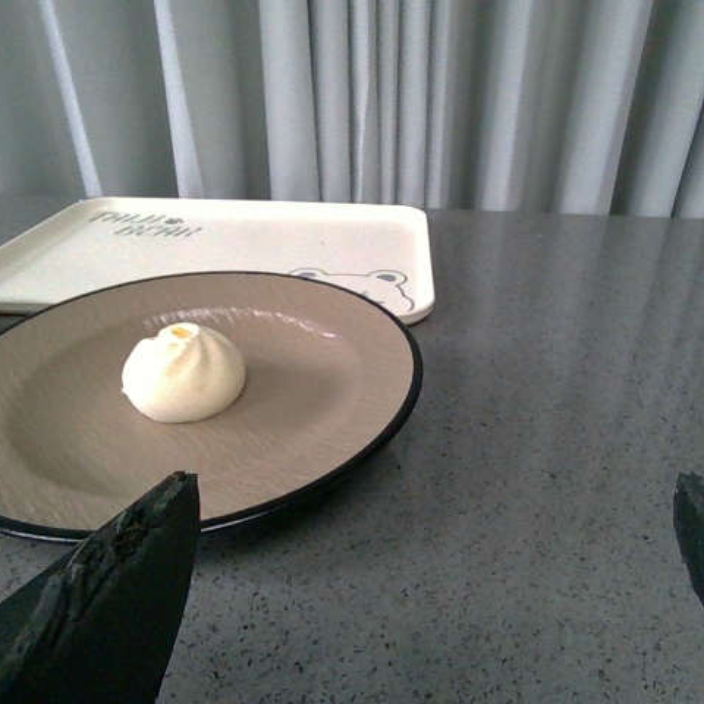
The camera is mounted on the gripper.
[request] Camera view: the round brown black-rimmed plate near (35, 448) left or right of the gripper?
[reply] left
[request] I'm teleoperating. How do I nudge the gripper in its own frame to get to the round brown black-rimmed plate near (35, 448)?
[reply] left: 0.159 metres, down: 0.092 metres, forward: 0.125 metres
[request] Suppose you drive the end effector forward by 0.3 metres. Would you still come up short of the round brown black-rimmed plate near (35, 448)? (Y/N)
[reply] N
